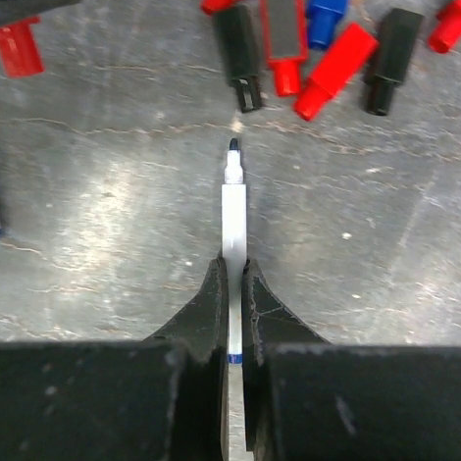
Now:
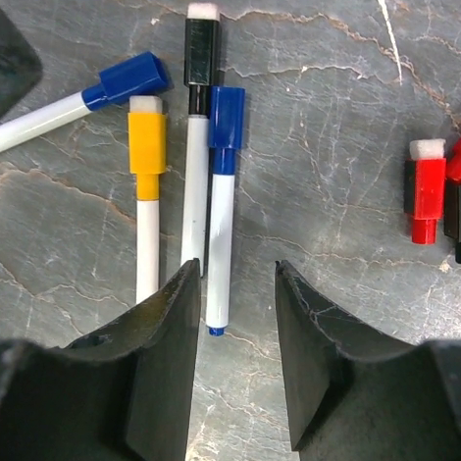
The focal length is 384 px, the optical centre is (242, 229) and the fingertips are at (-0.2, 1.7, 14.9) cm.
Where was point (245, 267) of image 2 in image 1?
[8, 160]
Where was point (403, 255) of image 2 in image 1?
[187, 118]
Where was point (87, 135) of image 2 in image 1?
out of view
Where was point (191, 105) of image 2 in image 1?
out of view
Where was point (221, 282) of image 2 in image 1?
out of view
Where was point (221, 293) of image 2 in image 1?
out of view
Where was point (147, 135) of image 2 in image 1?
out of view
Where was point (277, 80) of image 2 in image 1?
out of view
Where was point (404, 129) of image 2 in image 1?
out of view
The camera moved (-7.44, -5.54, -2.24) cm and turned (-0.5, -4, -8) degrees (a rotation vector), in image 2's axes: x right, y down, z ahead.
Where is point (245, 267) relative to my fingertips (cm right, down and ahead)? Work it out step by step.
In image 1: (8, 160)
Lens distortion: small
Without the rotation = (8, 160) rotated by (0.5, 4, 8) degrees = (54, 130)
Disparity in x = 54 - 245 = -191 px
Pixels from centre = 54 - 242 = -188 px
Depth = (focal length * move right - pixels from centre * move ahead) / disparity = (384 * (-7.44) - (-188) * (-2.24)) / (-191) = (-2856.96 - 421.12) / (-191) = -3278.08 / (-191) = 17.2 cm
Right of the camera = (x - centre x) * depth / focal length = (245 - 242) * 17.2 / 384 = 0.1 cm
Down from the camera = (y - centre y) * depth / focal length = (267 - 229) * 17.2 / 384 = 1.7 cm
From the fingertips = (right, down, depth) - fingertips = (0.1, 1.7, 17.2) - (-0.2, 1.7, 14.9) = (0.3, 0.0, 2.3) cm
Would closing now pinch that exact spot? maybe
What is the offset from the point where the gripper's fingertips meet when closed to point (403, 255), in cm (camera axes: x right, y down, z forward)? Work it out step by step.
In image 1: (187, 118)
Lens distortion: small
Without the rotation = (187, 118) rotated by (0.5, 4, 8) degrees = (230, 110)
Disparity in x = 230 - 403 = -173 px
Pixels from centre = 230 - 242 = -12 px
Depth = (focal length * move right - pixels from centre * move ahead) / disparity = (384 * (-7.44) - (-12) * (-2.24)) / (-173) = (-2856.96 - 26.88) / (-173) = -2883.84 / (-173) = 16.7 cm
Right of the camera = (x - centre x) * depth / focal length = (403 - 242) * 16.7 / 384 = 7.0 cm
Down from the camera = (y - centre y) * depth / focal length = (255 - 229) * 16.7 / 384 = 1.1 cm
From the fingertips = (right, down, depth) - fingertips = (7.0, 1.1, 16.7) - (-0.2, 1.7, 14.9) = (7.2, -0.6, 1.8) cm
Would closing now pinch that exact spot? no
